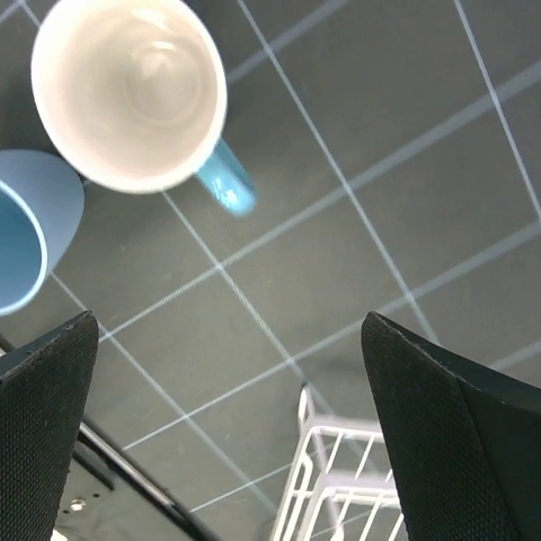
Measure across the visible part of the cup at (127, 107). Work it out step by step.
Real size ≈ 8.0 cm
Opposite edges: (37, 107), (225, 107)
Size in pixels = 225 − 37 = 188 px
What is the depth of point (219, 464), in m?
0.417
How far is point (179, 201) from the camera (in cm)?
31.0
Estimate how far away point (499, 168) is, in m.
0.302
